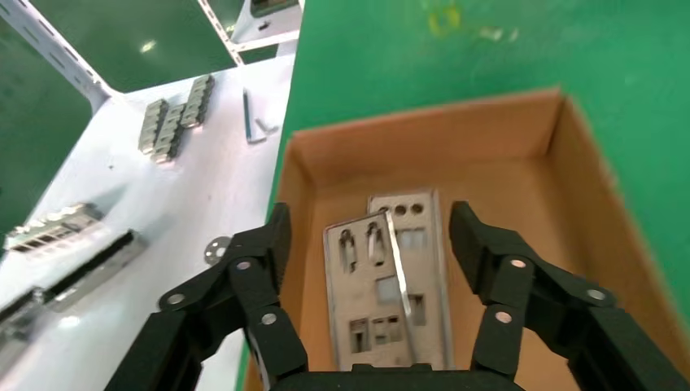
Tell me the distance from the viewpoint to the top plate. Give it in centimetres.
21.5

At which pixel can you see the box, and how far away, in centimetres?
(456, 138), 23.5 centimetres

